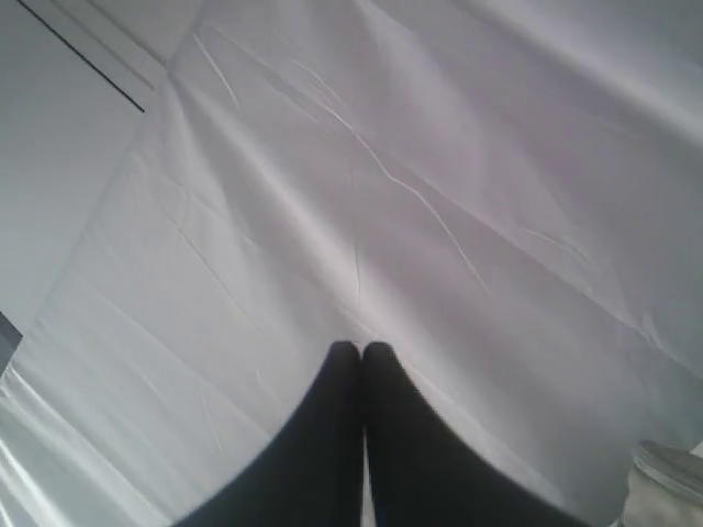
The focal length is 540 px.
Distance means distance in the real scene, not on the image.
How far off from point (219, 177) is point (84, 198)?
25.6 centimetres

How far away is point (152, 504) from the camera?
2.973ft

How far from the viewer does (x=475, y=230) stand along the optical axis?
2.520 ft

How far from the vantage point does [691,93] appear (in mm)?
673

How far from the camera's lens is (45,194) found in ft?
3.120

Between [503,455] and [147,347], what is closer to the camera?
[503,455]

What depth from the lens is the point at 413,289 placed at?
2.617 ft

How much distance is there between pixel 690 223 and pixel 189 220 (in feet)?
2.334

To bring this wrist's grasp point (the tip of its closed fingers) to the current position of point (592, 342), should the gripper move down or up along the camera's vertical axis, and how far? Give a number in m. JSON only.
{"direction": "down", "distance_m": 0.102}

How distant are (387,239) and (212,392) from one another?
375mm

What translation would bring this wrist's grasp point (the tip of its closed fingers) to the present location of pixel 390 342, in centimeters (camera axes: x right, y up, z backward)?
(6.0, -11.8, -68.9)

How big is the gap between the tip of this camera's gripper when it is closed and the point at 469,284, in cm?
67.7

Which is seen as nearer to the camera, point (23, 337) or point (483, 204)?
point (483, 204)

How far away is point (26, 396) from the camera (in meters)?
0.976

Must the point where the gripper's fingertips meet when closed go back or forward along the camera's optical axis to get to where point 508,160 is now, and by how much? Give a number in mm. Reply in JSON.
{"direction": "forward", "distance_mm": 631}

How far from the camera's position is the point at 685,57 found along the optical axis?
2.220 ft

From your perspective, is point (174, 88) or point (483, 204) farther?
point (174, 88)

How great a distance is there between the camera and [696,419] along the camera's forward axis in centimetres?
70.0

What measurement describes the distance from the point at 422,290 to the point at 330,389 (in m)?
0.709

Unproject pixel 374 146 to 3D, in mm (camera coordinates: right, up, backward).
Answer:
(36, 140, -805)

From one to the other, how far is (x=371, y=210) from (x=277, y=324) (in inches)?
9.03

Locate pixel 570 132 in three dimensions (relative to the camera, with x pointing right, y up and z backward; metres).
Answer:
(0.295, 0.144, -0.729)

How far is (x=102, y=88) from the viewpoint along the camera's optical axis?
3.022 feet

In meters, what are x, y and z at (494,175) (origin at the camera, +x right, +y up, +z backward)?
(0.202, 0.091, -0.756)

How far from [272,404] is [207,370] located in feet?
0.397
